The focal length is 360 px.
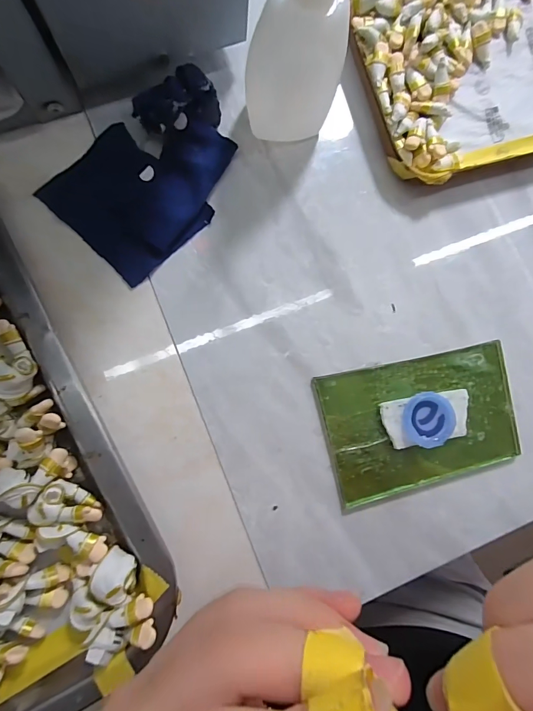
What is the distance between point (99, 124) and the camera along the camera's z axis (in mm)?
186

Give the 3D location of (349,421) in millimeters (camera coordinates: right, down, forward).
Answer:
(43, 34, 188)

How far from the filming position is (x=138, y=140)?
186 millimetres

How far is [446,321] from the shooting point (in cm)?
20.1

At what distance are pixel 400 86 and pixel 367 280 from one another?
0.104 m

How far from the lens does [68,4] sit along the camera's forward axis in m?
0.139

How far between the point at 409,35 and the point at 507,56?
0.227 ft

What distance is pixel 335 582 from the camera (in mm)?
187

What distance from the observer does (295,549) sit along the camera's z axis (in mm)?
186

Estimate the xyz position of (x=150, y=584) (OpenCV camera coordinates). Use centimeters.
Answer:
(-5.2, 10.3, 16.1)

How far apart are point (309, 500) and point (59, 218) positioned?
0.632 ft

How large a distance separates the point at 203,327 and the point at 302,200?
0.088 metres

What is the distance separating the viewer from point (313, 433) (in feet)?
0.624

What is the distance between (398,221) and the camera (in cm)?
20.1

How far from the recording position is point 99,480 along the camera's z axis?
6.36 inches

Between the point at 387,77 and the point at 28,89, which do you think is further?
the point at 387,77

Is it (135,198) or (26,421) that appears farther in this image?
(135,198)

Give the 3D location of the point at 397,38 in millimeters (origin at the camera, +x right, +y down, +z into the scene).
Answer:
(69, -168, 190)

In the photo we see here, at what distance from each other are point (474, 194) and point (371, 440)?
15.2cm

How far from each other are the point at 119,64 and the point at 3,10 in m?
0.046

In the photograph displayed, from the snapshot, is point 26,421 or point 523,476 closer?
point 26,421
